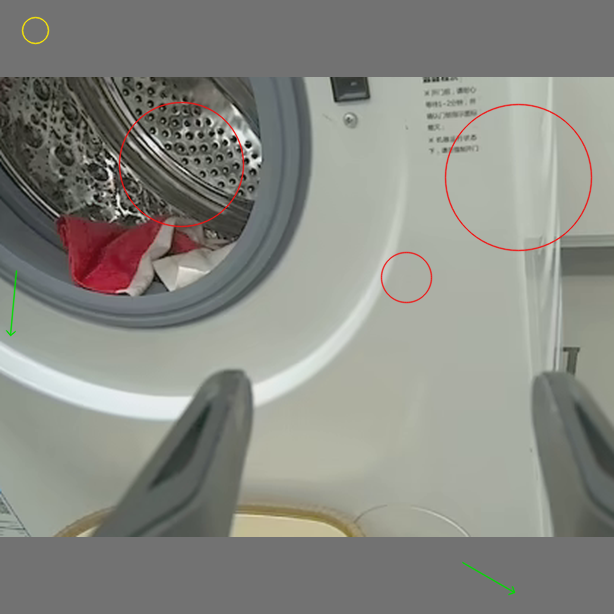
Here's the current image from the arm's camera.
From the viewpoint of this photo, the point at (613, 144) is 92.6 cm away.
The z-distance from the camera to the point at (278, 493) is 56.1 cm.
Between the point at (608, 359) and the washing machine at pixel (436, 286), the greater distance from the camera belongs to the point at (608, 359).
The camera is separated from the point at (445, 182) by 40.0 cm.
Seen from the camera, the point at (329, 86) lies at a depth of 41.2 cm.
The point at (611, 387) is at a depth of 81.2 cm.
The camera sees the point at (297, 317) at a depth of 49.2 cm.
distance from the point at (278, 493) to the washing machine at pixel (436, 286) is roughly 23.1 cm
